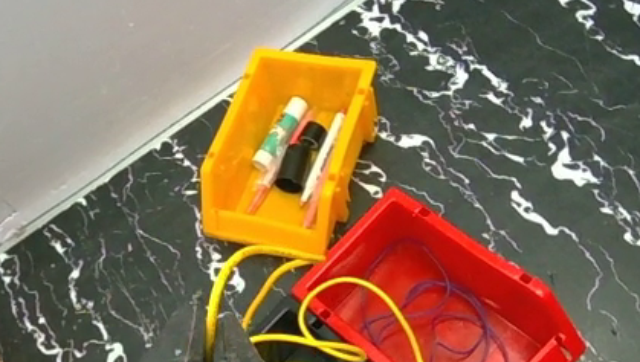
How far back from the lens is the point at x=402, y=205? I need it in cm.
It's 53.4 centimeters away.

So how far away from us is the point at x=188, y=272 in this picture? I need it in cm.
Estimated at 62.1 centimeters.

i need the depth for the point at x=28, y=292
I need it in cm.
That's 63.8 centimeters.

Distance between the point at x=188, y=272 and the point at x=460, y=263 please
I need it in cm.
Roughly 25.0 centimeters.

